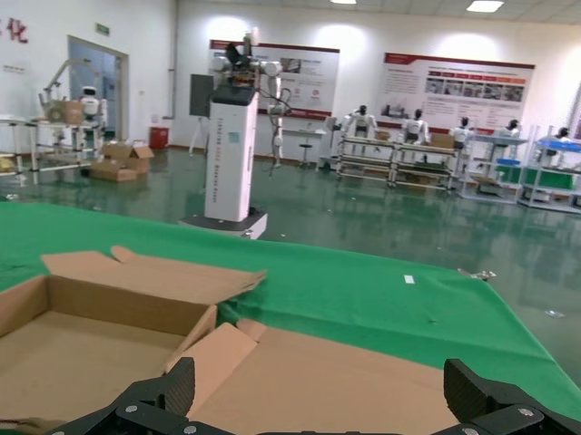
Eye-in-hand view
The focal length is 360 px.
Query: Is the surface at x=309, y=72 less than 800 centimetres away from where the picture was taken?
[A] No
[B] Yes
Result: [B] Yes
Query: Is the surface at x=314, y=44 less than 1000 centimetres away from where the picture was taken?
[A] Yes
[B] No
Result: [A] Yes
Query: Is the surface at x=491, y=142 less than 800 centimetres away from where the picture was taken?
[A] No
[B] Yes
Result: [B] Yes
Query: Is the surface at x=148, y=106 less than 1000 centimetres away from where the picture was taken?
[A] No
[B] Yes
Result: [B] Yes
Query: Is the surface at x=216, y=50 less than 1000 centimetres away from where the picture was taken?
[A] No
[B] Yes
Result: [B] Yes
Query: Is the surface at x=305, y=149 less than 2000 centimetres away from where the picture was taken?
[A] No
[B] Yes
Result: [B] Yes
